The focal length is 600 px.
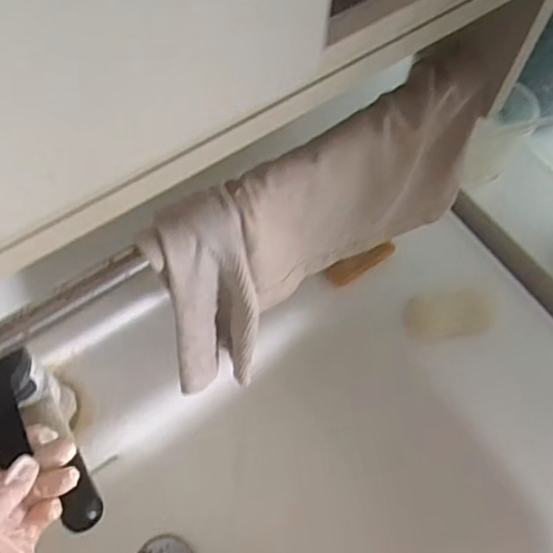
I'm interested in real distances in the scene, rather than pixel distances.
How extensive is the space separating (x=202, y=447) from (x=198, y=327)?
29.1 centimetres

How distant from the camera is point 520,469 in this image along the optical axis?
555mm

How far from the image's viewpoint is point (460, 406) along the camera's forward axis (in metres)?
0.585

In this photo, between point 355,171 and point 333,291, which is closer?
point 355,171

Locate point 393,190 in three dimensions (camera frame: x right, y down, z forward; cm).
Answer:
(8.5, -6.3, 44.0)

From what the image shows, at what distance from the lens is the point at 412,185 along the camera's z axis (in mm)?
463

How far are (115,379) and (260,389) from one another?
0.173 m

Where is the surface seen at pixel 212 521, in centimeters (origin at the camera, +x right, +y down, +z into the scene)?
(-7.0, 26.8, 65.8)

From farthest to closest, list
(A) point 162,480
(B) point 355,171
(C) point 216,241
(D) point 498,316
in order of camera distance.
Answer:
(A) point 162,480 > (D) point 498,316 > (B) point 355,171 > (C) point 216,241

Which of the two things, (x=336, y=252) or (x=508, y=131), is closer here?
(x=336, y=252)

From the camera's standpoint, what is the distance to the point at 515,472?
21.88 inches

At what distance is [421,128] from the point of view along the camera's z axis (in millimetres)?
403

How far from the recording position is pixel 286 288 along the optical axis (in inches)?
18.20

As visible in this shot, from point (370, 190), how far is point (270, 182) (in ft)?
0.318

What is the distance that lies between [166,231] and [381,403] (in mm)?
372

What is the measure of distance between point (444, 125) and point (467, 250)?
23.6 centimetres

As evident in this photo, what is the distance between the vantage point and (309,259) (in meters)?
0.461

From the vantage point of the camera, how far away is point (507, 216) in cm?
67.5

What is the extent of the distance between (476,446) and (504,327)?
0.117 m

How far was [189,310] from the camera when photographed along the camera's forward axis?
386 mm

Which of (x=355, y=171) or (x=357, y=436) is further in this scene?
(x=357, y=436)

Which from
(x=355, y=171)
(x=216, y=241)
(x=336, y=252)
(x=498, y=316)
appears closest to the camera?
(x=216, y=241)

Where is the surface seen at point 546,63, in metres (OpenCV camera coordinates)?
(0.272, -0.215, 0.610)
